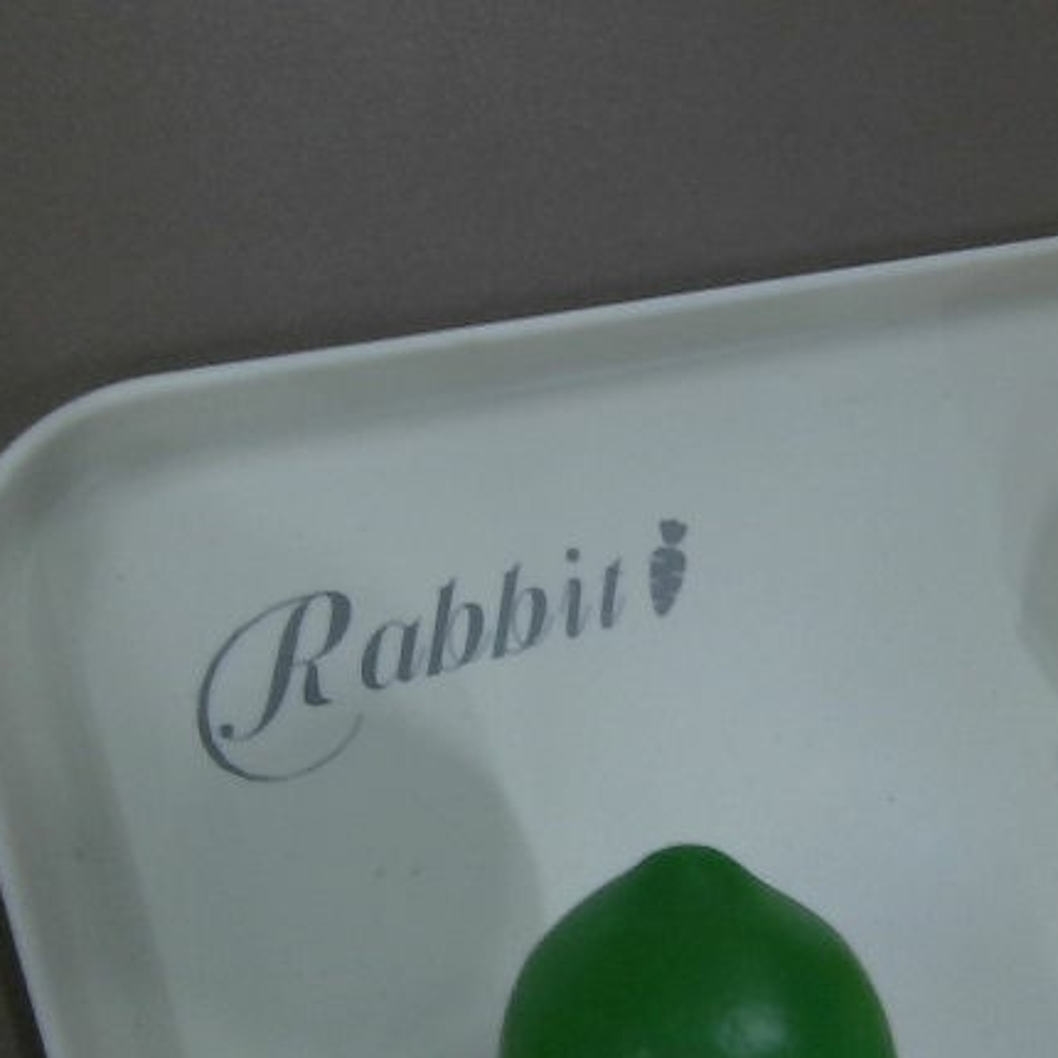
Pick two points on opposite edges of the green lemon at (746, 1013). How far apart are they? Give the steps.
Physical span: about 4.7 cm
Edge pixels: (508, 1013), (884, 1013)
Apparent span = 884 - 508 = 376 px
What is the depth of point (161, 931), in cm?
17.3
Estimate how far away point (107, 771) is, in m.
0.170
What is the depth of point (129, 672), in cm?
17.1
